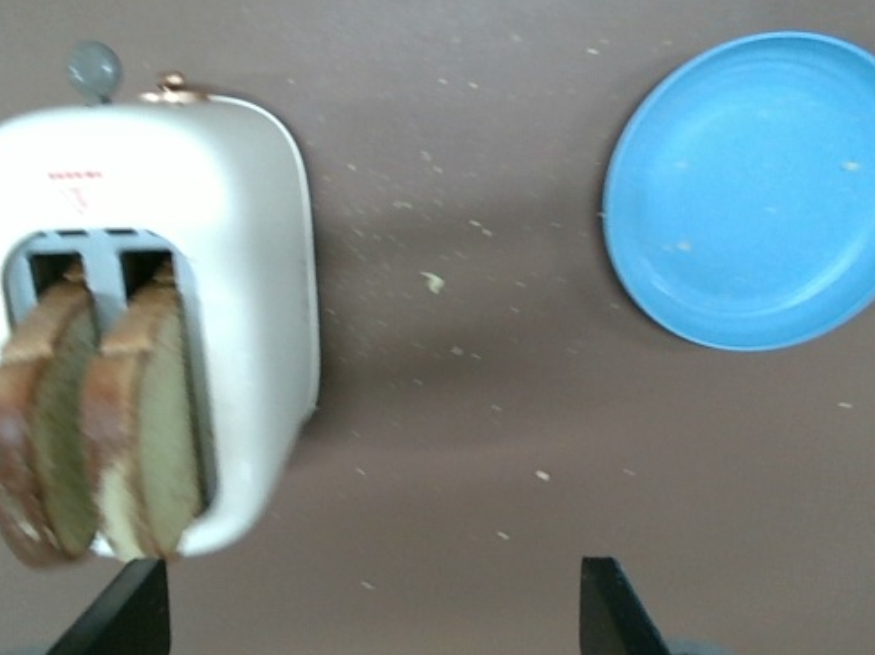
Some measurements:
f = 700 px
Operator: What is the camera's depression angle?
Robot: About 72°
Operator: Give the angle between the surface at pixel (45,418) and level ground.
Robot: About 89°
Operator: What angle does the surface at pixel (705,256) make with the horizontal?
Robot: About 2°
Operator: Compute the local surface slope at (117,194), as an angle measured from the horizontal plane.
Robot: About 1°
